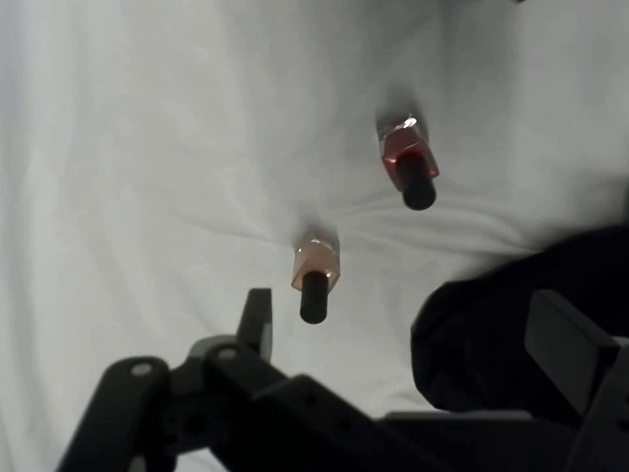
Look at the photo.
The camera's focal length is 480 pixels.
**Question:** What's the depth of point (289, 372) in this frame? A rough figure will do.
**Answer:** 17 inches

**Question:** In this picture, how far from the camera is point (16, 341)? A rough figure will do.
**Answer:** 17 inches

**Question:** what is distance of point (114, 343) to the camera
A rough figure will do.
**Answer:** 17 inches

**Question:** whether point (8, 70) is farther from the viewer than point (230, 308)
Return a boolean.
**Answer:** false

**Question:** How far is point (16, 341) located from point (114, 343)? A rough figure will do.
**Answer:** 4 inches

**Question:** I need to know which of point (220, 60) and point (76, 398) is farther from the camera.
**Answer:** point (76, 398)

